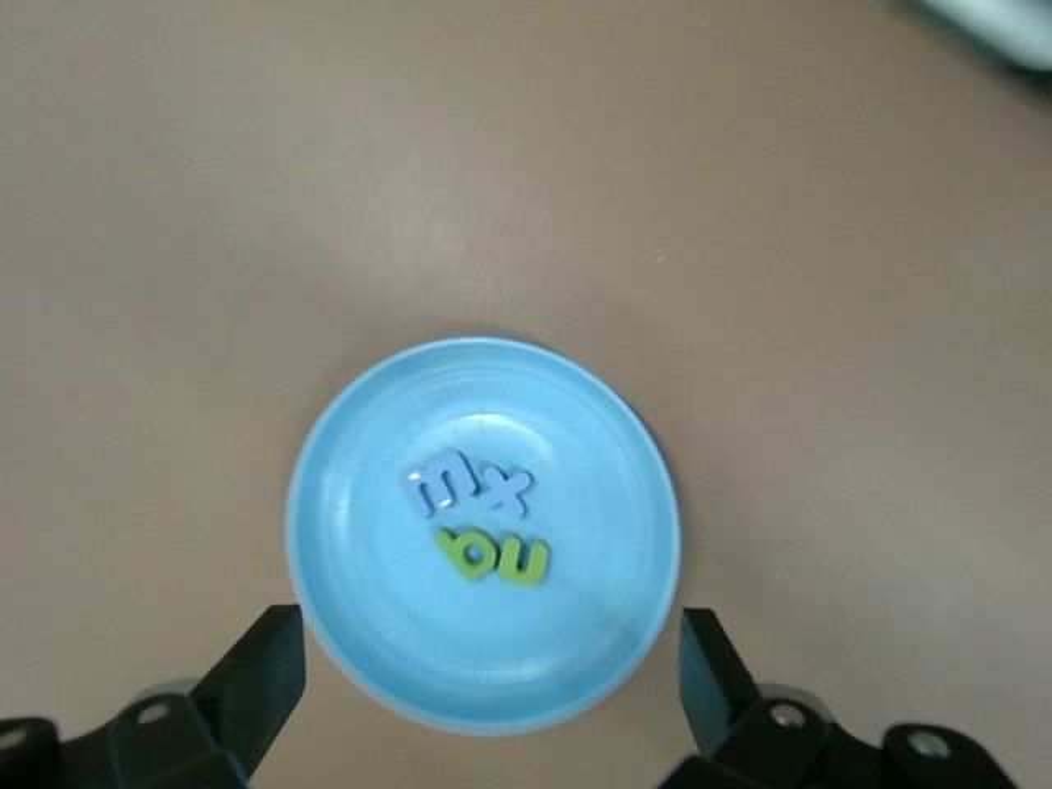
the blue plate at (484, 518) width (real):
20.1 centimetres
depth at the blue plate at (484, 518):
34.3 centimetres
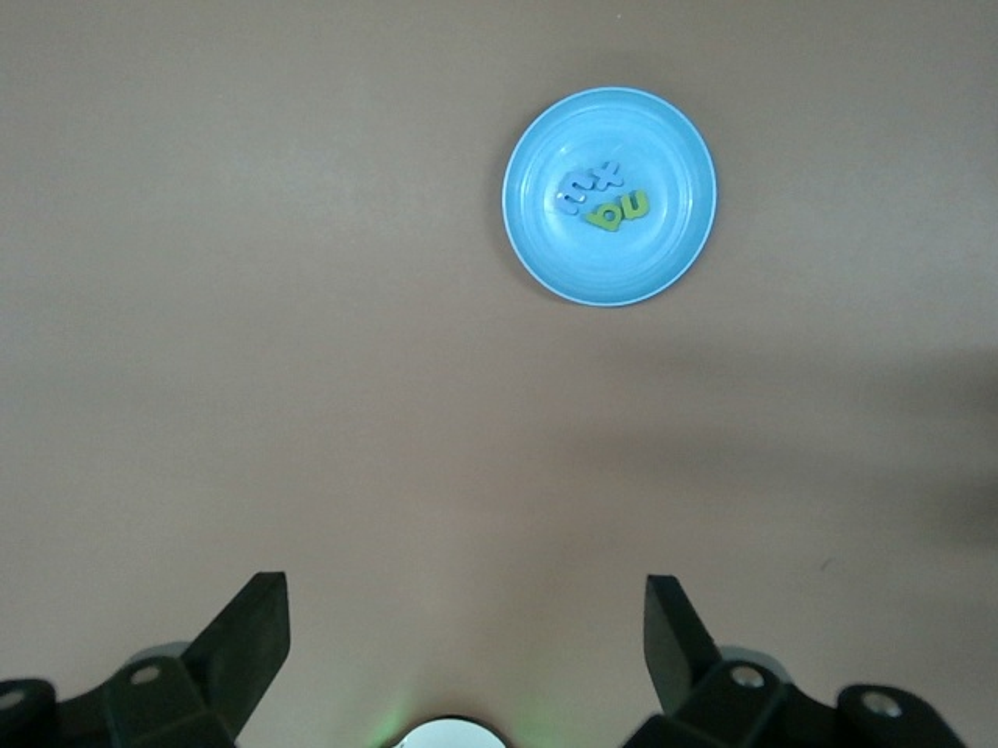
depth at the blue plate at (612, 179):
58.1 centimetres
